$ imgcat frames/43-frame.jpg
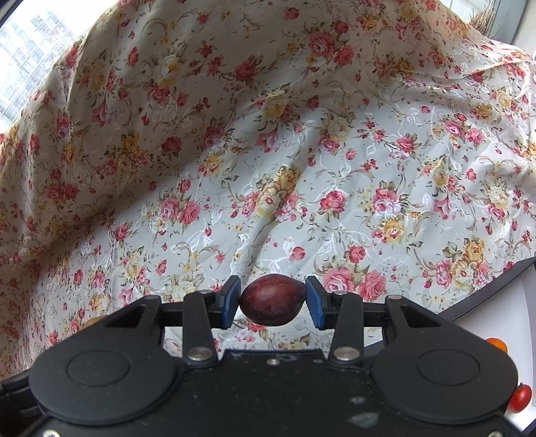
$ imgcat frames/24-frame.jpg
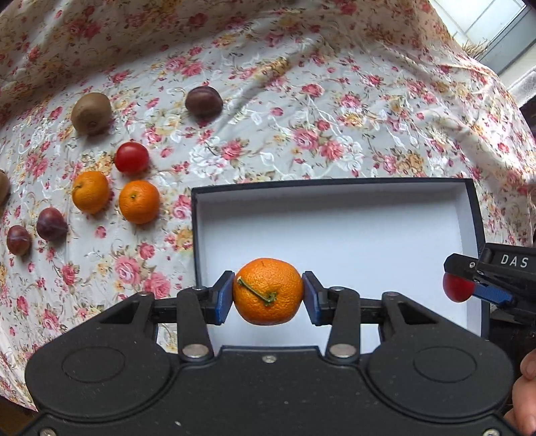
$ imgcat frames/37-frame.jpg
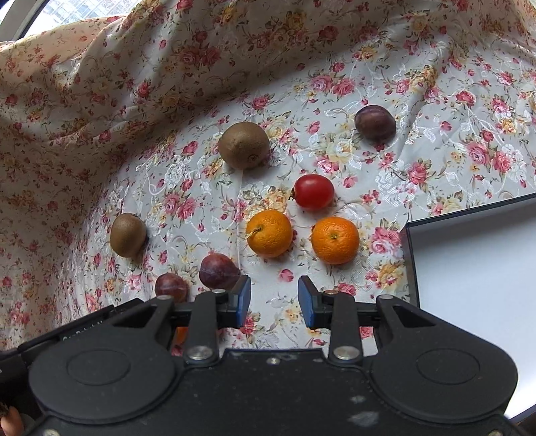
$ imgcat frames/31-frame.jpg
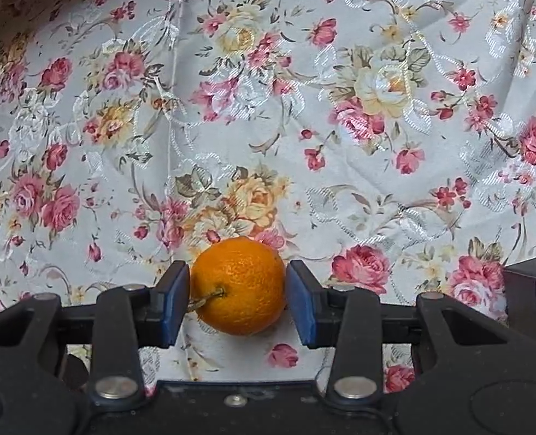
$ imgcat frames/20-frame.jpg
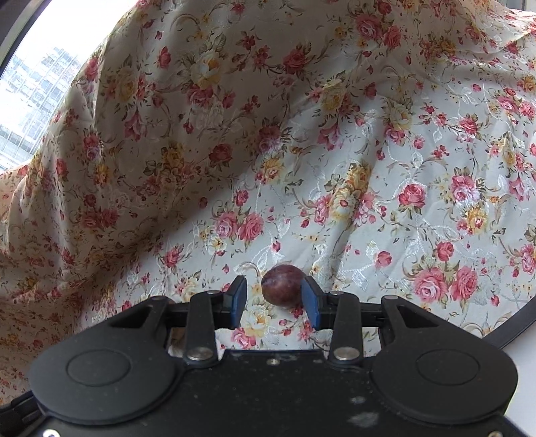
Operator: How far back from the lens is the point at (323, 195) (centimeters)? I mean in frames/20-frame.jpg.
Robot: 22.7 centimetres
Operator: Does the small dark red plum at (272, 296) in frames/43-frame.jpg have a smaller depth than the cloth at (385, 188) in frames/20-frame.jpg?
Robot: Yes
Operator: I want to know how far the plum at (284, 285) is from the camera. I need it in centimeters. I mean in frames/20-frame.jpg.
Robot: 18.8 centimetres
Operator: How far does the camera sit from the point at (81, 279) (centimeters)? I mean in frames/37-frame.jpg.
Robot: 34.6 centimetres
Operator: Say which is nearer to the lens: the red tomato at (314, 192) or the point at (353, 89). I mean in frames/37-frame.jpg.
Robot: The red tomato at (314, 192)
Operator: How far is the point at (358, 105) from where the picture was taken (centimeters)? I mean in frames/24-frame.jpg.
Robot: 28.7 centimetres
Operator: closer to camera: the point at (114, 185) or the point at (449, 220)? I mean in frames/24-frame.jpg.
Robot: The point at (114, 185)
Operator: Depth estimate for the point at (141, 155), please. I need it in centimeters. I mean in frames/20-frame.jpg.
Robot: 21.0 centimetres
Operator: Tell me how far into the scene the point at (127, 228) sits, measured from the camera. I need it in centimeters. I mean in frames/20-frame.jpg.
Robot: 27.8 centimetres
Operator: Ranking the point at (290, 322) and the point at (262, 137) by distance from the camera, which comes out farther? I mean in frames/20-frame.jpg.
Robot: The point at (262, 137)
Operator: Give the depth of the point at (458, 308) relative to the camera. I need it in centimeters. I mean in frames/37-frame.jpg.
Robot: 16.7 centimetres
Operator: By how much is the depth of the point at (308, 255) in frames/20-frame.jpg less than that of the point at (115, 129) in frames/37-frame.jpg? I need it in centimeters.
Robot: 9.5 centimetres
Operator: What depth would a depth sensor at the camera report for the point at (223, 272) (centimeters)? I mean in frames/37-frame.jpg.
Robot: 22.5 centimetres
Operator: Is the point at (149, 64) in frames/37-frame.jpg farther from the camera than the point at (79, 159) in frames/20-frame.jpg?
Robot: Yes
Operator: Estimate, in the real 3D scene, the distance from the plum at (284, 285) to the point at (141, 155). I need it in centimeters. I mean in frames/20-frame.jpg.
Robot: 17.7 centimetres
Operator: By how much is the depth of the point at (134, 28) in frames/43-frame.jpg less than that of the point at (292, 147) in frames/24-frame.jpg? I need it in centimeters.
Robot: 10.7 centimetres
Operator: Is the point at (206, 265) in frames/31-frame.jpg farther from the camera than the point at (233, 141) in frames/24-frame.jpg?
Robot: No
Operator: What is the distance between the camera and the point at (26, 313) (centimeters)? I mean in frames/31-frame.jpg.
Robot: 7.8 centimetres
